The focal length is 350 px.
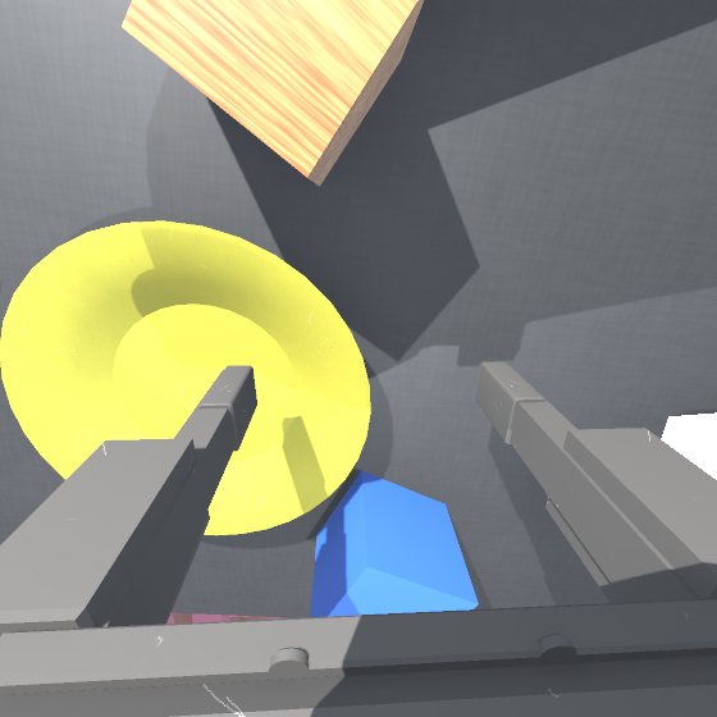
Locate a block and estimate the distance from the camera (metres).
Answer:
[283, 64], 0.078 metres

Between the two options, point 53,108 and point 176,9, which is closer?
point 176,9

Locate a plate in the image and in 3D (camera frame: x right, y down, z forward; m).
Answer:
(161, 345), at (-0.083, -0.006, 0.149)

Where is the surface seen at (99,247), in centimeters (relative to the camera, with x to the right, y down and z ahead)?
(-8.8, -3.8, 11.9)

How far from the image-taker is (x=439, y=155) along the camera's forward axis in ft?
0.418

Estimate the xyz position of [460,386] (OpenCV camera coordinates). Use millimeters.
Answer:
(48, 13, 166)

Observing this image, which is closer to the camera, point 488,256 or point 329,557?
point 488,256

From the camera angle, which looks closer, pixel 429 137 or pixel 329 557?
pixel 429 137

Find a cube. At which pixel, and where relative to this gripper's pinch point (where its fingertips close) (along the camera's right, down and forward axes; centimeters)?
(388, 555), offset (0.9, 7.2, 1.2)

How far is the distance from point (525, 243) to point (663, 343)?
85 millimetres

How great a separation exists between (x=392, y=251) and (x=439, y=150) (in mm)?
39

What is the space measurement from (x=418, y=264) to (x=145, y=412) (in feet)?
0.456

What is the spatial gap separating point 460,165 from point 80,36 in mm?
130

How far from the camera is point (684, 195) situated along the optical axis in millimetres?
136

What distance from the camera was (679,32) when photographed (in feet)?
0.379

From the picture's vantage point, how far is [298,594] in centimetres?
22.3

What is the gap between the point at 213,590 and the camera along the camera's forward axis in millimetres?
219

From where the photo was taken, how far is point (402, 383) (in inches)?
6.48

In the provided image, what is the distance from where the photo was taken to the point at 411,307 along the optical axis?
150mm

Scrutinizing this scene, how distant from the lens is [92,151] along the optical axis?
12.3 centimetres
